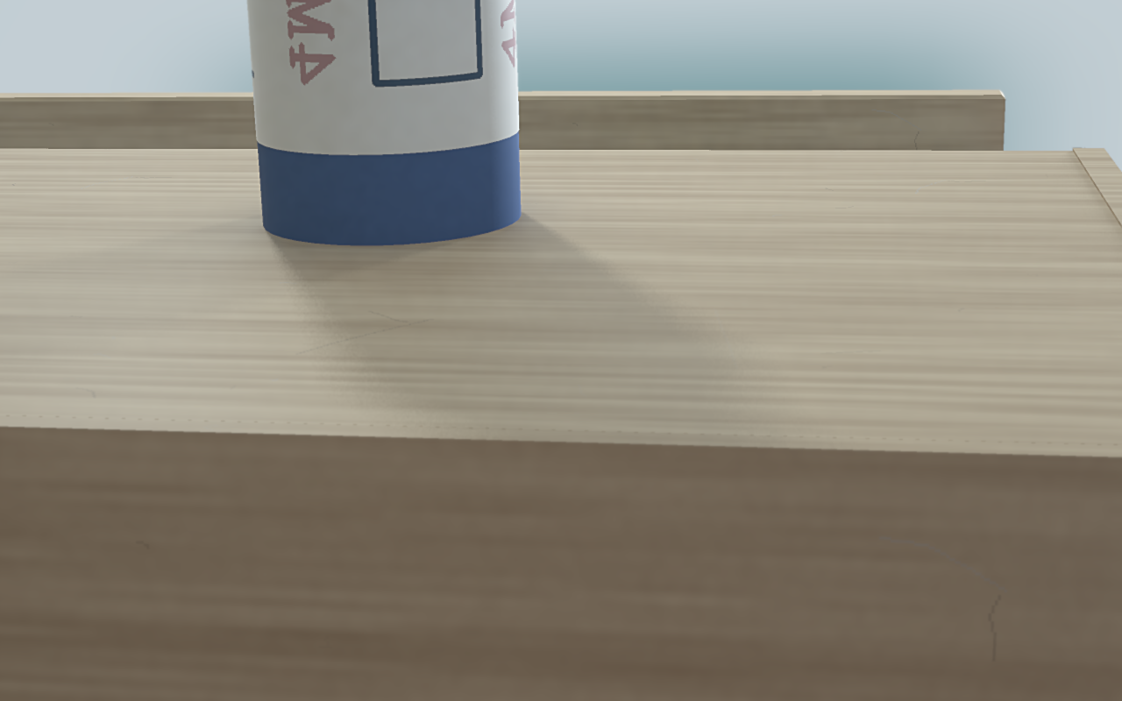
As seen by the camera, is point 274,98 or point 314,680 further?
point 274,98

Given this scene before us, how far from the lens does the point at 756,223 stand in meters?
0.310

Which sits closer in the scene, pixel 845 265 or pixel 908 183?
pixel 845 265

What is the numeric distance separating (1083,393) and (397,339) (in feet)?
0.289

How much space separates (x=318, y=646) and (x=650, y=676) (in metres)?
0.039

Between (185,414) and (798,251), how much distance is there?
0.112 metres

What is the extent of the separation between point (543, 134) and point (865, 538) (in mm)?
344

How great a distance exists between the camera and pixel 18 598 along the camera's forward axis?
217 mm

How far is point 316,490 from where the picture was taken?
0.208 m

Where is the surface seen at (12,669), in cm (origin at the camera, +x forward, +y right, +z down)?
(22.0, -6.6, 3.8)

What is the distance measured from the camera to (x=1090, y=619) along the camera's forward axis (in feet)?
0.647

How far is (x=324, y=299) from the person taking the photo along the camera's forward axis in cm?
26.7

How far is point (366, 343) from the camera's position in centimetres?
24.3

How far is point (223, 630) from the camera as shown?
21.4cm

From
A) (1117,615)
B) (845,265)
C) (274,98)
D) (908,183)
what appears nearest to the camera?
(1117,615)

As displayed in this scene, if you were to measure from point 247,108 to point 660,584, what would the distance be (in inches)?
14.45

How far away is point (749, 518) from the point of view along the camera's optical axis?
0.200 m

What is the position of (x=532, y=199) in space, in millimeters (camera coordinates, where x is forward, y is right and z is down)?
(336, -5, -28)

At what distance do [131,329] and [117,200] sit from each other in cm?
9.9

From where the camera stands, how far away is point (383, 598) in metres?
0.210

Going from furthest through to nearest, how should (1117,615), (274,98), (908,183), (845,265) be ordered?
(908,183) → (274,98) → (845,265) → (1117,615)

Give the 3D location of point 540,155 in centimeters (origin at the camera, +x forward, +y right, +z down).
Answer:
(38.2, -0.4, -4.0)
